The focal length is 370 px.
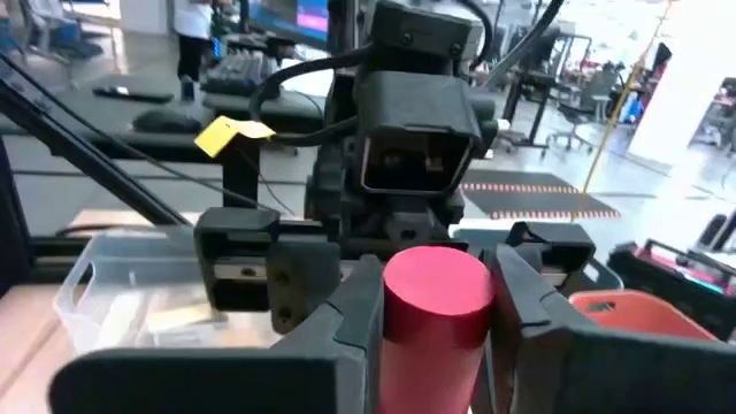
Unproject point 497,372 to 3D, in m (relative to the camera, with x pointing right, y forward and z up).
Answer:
(0.022, 0.067, -0.030)

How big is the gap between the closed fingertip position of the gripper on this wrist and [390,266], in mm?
17

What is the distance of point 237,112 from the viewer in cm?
71.5

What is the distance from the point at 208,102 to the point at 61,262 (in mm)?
394

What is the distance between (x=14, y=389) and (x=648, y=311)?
659 millimetres

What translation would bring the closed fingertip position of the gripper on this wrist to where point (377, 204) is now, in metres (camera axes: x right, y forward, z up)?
(-0.009, 0.073, 0.021)

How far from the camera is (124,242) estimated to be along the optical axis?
402mm

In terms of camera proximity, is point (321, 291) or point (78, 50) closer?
point (321, 291)

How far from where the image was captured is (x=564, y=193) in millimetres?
3762

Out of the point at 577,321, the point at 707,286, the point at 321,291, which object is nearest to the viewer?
the point at 577,321

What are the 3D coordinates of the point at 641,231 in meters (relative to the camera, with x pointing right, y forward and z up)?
(2.281, 3.151, -0.200)

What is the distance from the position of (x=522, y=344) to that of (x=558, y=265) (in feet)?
0.431

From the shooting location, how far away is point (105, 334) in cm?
37.2

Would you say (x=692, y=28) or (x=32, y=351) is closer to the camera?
(x=32, y=351)

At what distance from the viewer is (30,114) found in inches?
13.48

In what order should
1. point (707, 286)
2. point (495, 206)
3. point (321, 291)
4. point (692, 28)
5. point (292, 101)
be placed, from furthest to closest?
1. point (692, 28)
2. point (495, 206)
3. point (707, 286)
4. point (292, 101)
5. point (321, 291)

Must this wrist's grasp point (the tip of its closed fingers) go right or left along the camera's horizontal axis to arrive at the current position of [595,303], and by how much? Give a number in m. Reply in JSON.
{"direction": "right", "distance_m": 0.258}

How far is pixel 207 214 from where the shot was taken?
16.0 cm

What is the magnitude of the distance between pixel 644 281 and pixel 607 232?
1395 millimetres

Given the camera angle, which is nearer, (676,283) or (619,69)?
(676,283)

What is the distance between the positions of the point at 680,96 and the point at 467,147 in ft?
21.439

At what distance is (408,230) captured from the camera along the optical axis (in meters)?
0.181

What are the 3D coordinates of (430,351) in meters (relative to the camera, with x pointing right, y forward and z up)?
(0.013, 0.085, -0.033)

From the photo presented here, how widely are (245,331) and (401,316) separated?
33.8cm

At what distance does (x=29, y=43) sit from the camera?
343.5 centimetres

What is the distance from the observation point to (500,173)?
4056mm

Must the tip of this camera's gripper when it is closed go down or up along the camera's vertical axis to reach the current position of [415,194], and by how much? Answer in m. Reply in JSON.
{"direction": "up", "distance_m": 0.025}
